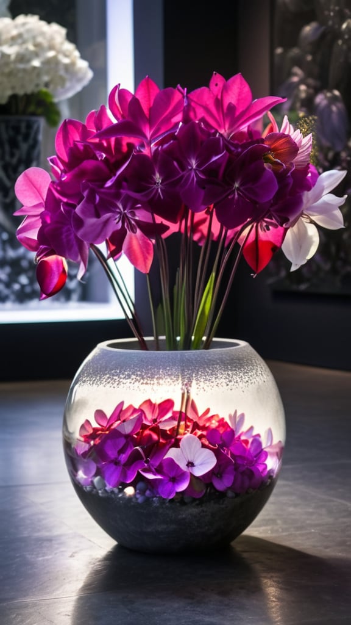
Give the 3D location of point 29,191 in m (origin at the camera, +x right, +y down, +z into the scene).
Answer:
(-0.18, -0.15, 1.20)

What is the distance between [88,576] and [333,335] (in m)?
2.96

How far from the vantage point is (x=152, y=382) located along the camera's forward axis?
1.13 metres

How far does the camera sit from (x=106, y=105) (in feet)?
13.7

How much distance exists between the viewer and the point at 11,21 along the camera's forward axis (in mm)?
3771

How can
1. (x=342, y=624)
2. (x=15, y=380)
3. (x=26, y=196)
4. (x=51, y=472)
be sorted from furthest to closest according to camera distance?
(x=15, y=380), (x=51, y=472), (x=26, y=196), (x=342, y=624)

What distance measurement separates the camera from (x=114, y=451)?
1.15m

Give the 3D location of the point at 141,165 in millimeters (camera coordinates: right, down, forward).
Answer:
(-40, -169, 1091)

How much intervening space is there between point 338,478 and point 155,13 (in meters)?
2.97

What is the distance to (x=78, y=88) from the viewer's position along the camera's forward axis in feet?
13.0

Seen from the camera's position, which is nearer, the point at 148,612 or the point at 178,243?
the point at 148,612

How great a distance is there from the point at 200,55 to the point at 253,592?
11.7 feet

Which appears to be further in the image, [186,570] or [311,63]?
[311,63]

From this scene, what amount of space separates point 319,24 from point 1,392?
2.03m

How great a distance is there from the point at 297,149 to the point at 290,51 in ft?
10.7

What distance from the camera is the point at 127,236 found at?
1.18m

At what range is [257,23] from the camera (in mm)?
4441

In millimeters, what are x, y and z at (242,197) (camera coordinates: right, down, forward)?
(78, -134, 1104)

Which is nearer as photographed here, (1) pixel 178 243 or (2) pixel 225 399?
(2) pixel 225 399

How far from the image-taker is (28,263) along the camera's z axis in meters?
4.11

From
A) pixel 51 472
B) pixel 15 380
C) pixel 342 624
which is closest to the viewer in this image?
pixel 342 624

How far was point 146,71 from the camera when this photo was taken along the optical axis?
4293 millimetres

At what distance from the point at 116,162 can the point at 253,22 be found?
11.7 ft
